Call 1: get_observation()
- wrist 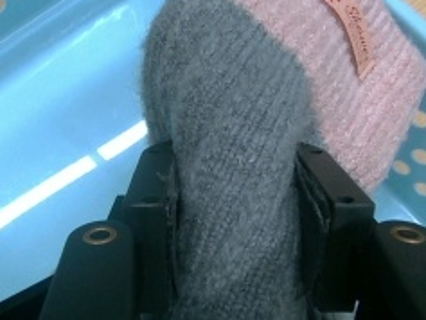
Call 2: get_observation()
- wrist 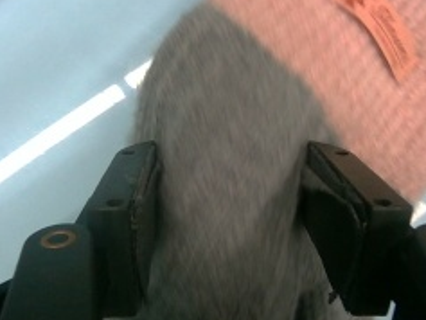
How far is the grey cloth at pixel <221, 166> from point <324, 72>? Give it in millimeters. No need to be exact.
39
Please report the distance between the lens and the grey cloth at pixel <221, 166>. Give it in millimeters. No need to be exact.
101
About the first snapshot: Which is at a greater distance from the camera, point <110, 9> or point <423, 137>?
point <110, 9>
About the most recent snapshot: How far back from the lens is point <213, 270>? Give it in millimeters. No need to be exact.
95
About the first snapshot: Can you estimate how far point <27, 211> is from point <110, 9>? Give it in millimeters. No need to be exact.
121
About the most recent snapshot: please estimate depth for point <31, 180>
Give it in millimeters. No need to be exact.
135
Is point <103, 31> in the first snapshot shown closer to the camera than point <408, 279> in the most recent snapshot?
no
